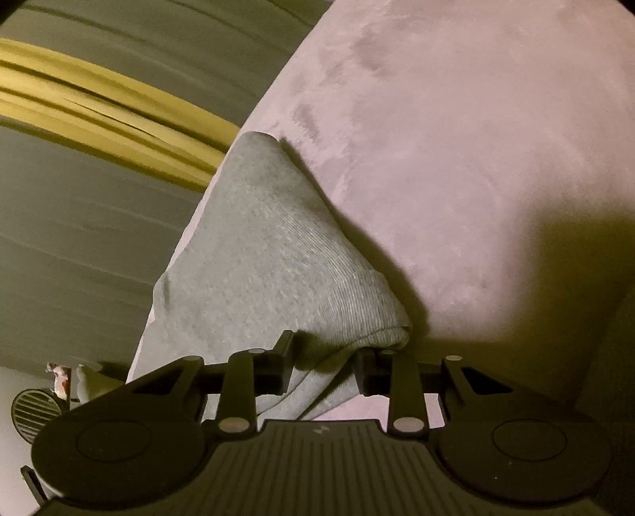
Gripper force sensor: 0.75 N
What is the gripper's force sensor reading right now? The gripper force sensor reads 0.75 N.
How far from the camera would you say the point at x=554, y=312 is? Report lengths in mm. Just the number. 93
Looking from the camera, how much further away is the point at x=77, y=320 than the point at x=363, y=245? Report lengths in mm. Just the number. 1032
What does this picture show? It shows a dark robotic gripper at a folded grey ribbed cloth on a fuzzy pink surface, with grey and yellow drapery behind.
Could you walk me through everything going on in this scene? A dark two-fingered gripper is at a piece of ribbed grey fabric that lies on a soft, pink, plush surface. Grey and yellow drapery hangs in the background, and the whole view is tilted. A few small items, including a round slatted one, can be seen near a pale wall in the lower left.
Say the depth of the sheet near x=456, y=158. Report lengths in mm. Just the number. 145
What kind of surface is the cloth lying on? A soft pink plush cover
